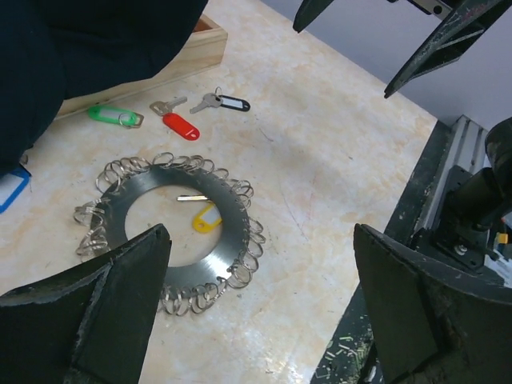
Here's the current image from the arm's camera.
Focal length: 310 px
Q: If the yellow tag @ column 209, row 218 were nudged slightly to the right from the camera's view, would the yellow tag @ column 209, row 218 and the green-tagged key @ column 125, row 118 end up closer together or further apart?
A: further apart
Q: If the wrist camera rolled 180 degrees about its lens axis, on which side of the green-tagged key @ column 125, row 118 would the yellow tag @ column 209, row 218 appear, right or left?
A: left
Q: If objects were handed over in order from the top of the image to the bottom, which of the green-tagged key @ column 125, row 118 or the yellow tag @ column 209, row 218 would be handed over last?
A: the yellow tag
